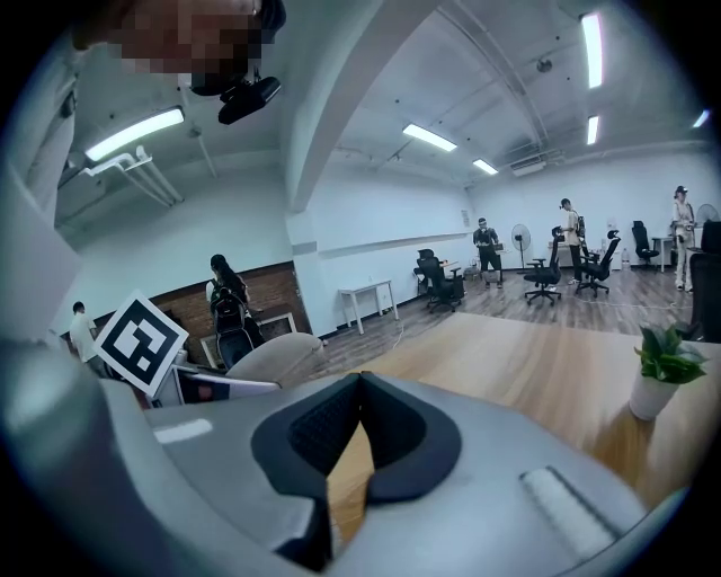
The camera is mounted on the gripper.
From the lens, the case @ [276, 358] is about 8 in away.
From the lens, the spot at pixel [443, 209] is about 168 in away.
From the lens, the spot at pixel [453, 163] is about 141 in away.
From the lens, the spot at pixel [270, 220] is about 94 in away.
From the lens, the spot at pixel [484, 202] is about 178 in away.
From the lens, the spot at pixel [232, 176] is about 80 in away.
